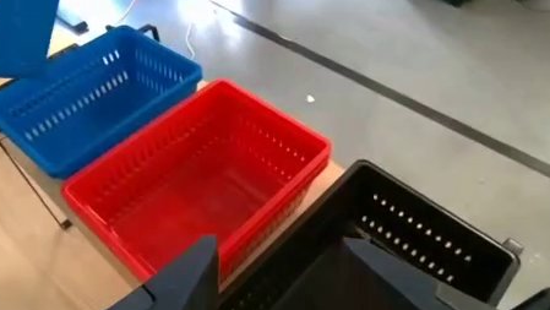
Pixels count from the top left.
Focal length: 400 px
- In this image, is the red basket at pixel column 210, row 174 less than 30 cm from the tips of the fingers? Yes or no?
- yes
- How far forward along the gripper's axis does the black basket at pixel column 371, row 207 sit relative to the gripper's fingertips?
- I'd say 16.2 cm.
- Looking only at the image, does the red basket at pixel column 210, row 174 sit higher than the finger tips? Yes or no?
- Yes.
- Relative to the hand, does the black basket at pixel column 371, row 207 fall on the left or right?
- Looks like right.
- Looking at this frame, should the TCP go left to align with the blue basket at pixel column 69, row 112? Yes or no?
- yes
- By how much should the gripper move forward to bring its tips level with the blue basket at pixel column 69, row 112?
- Approx. 30.5 cm.
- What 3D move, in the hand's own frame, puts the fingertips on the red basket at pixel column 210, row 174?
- It's 4.0 cm left, 5.8 cm down and 22.7 cm forward.
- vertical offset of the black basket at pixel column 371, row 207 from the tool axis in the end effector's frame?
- You'd move 6.0 cm down.
